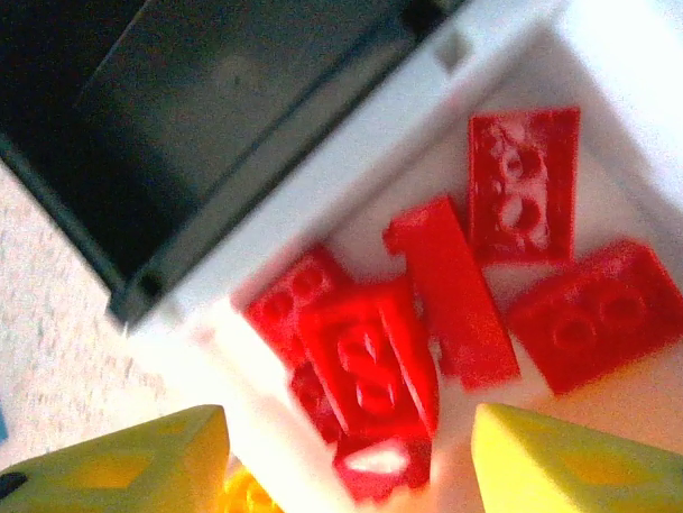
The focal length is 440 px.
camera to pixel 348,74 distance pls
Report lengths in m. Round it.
Its depth is about 0.09 m.
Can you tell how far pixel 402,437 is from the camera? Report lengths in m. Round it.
Close to 0.14 m.
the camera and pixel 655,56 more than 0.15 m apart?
no
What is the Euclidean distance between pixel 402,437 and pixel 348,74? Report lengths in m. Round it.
My estimate is 0.11 m.
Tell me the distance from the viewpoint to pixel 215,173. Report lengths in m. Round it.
0.19 m.
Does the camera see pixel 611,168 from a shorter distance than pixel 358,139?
no
